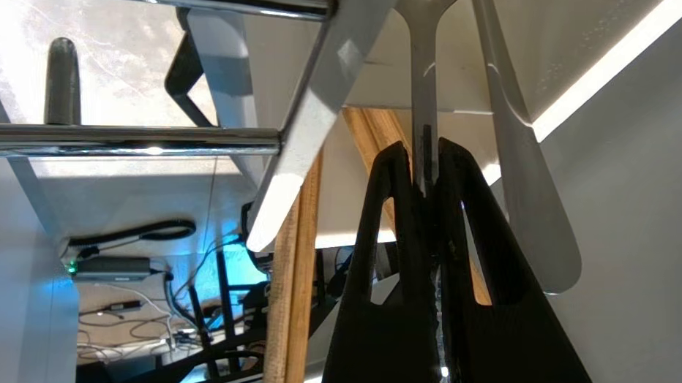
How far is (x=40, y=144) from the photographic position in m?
0.111

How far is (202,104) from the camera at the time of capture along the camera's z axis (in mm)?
617

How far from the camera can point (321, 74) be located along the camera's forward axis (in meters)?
0.104

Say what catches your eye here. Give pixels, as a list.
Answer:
- silver utensil handle (424, 81)

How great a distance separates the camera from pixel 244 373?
37.2cm
